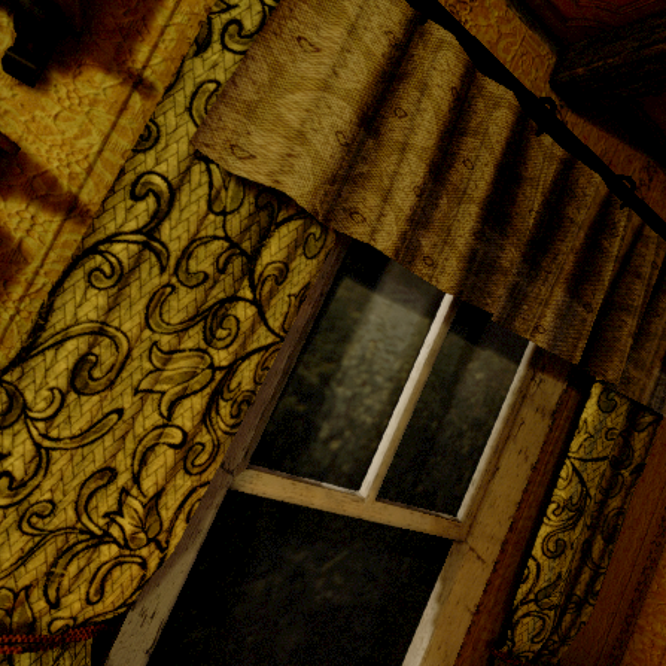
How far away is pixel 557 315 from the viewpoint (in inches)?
49.5

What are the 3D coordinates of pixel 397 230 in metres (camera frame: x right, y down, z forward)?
(0.13, -0.21, 0.97)

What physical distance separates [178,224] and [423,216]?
50 centimetres

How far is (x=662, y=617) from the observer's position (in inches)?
80.8

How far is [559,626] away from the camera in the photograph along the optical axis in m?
1.63

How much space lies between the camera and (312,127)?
2.71 ft

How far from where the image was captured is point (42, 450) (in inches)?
33.0

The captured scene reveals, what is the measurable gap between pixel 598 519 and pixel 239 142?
1612mm

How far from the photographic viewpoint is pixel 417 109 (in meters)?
0.93

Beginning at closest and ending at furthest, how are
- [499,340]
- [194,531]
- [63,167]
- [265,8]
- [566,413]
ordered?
[265,8]
[63,167]
[194,531]
[499,340]
[566,413]

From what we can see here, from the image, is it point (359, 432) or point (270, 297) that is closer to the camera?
point (270, 297)

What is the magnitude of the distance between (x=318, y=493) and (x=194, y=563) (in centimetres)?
34

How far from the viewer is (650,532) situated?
205 centimetres

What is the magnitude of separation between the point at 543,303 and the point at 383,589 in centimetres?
100

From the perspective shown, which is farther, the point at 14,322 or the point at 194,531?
the point at 194,531

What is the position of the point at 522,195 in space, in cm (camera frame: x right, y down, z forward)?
(46, -33, 110)

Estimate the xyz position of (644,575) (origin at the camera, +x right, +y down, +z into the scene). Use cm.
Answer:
(134, 103, 209)

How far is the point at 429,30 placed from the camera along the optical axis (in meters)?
0.92

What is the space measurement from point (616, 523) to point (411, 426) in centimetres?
80

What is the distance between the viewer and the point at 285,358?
1171mm

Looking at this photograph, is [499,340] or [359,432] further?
[499,340]

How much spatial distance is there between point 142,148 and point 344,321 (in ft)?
2.17

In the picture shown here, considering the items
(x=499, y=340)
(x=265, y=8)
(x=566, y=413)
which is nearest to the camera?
(x=265, y=8)
